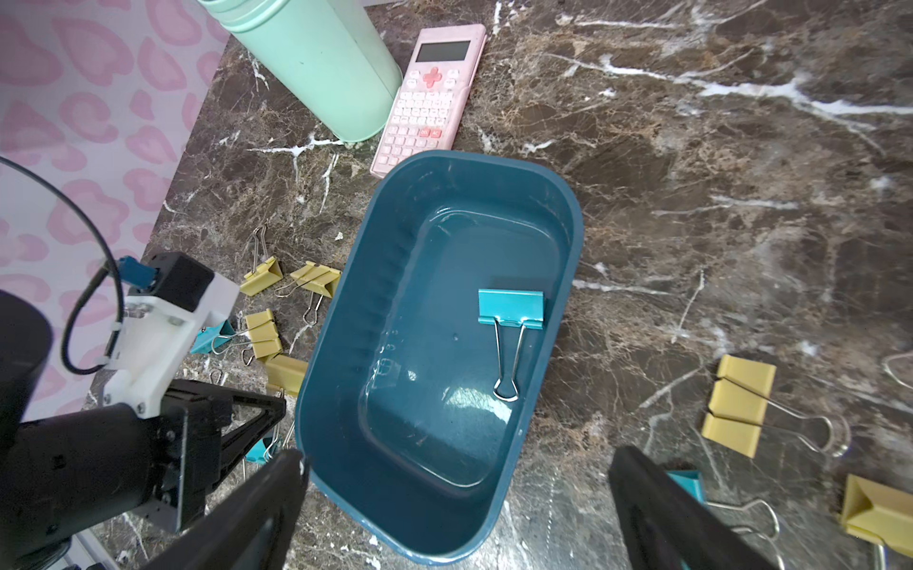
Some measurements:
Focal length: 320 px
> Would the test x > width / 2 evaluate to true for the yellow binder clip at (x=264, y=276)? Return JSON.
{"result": "no"}
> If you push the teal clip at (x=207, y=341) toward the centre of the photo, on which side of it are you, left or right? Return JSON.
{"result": "left"}
